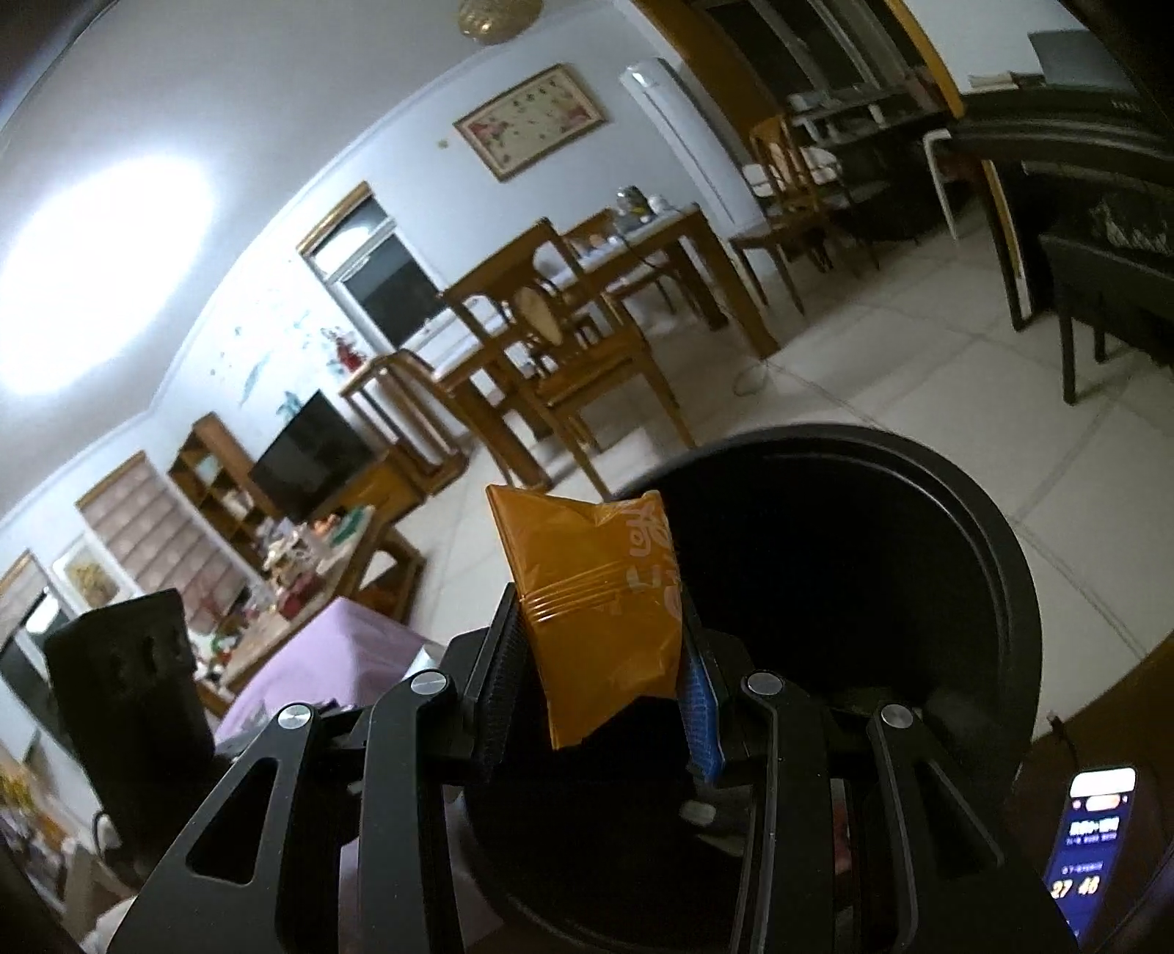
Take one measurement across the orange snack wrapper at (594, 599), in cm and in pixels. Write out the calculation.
Real size ≈ 4.0 cm
Endpoints: (523, 618), (679, 577)
Apparent size = √((679 − 523)² + (618 − 577)²) = 161 px
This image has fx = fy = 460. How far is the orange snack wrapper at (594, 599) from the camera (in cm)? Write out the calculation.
Distance = focal length × real size / apparent size = 460 × 4.0 / 161 = 11.4 cm
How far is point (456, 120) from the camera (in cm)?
278.0
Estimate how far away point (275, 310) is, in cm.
329.6
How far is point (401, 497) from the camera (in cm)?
370.8
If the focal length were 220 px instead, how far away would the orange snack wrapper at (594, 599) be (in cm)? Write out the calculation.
Distance = focal length × real size / apparent size = 220 × 4.0 / 161 = 5.5 cm
